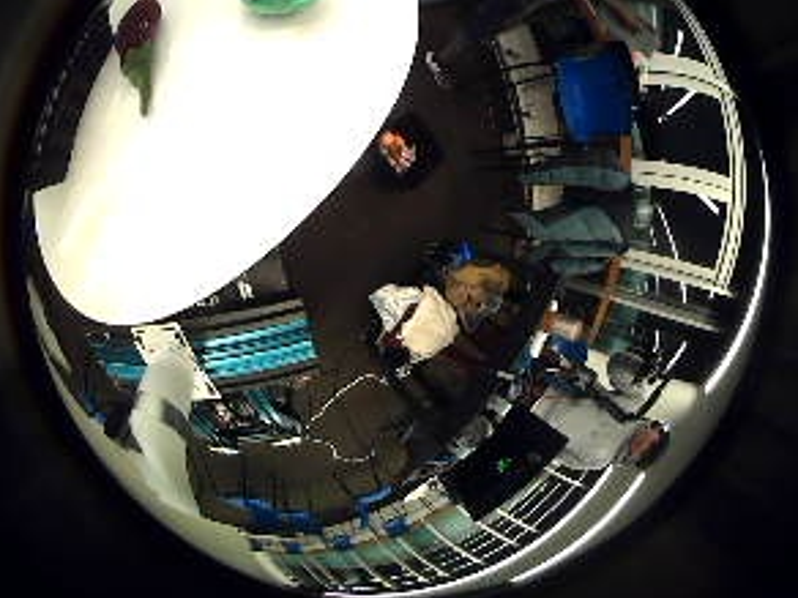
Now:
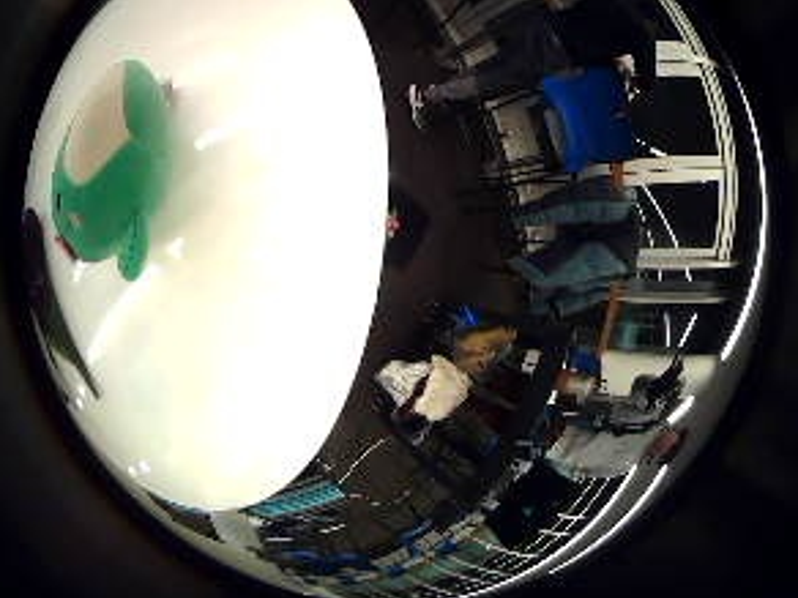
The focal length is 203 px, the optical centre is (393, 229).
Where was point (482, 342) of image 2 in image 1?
[475, 275]
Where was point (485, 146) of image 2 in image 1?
[505, 119]
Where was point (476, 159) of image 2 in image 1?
[496, 132]
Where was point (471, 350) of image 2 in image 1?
[463, 281]
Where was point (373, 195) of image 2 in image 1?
[406, 48]
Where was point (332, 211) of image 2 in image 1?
[383, 45]
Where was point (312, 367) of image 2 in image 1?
[351, 112]
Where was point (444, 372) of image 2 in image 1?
[434, 303]
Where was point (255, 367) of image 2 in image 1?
[318, 96]
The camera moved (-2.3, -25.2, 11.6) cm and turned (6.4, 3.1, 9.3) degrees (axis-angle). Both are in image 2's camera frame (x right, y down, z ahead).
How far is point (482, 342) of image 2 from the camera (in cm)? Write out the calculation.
In image 1: (475, 275)
Lens distortion: too large to triangulate
Depth by eye ≈ 81.0 cm
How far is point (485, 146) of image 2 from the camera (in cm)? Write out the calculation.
In image 1: (505, 119)
Lens distortion: too large to triangulate
Depth by eye ≈ 173.4 cm
